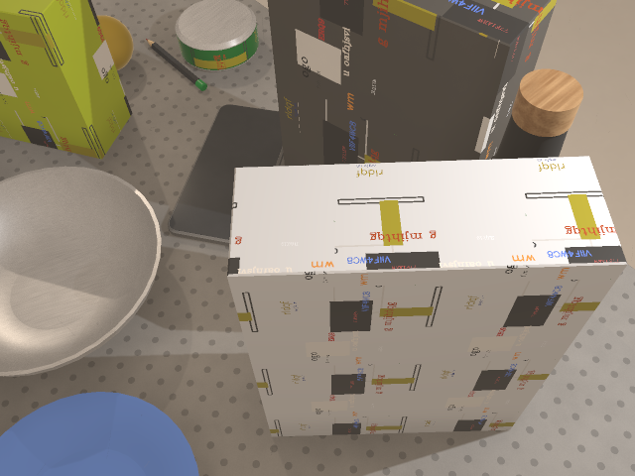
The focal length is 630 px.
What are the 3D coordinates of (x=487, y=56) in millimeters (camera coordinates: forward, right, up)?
(344, 93, 100)

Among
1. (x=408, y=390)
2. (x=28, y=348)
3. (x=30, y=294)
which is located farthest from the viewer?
(x=30, y=294)

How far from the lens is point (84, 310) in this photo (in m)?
0.500

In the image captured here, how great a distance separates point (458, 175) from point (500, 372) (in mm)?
128

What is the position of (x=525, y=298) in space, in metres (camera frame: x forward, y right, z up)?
(0.285, 0.094, -0.028)

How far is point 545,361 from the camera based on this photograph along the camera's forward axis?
34.3cm

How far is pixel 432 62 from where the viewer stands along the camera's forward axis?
37.3 centimetres

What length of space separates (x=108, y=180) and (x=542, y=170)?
365 mm

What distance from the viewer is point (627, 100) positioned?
5.984 feet

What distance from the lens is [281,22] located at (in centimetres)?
43.2

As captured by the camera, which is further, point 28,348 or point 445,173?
point 28,348

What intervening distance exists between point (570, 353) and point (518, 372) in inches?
5.54

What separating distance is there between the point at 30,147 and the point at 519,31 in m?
0.472

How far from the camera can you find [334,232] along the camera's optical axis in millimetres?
274

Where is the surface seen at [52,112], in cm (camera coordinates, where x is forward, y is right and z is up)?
(55.9, -23.6, 11.1)

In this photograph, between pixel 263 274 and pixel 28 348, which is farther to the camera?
pixel 28 348

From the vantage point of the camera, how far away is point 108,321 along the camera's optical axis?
1.597 ft

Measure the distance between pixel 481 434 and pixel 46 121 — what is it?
45.6cm

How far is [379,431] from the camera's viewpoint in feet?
1.438

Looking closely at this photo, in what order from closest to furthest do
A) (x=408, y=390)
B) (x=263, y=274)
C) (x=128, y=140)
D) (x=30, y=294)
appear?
(x=263, y=274) → (x=408, y=390) → (x=30, y=294) → (x=128, y=140)

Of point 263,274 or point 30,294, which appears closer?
point 263,274

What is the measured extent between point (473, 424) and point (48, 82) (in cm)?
43.1

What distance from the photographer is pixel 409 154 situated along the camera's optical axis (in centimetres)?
44.4
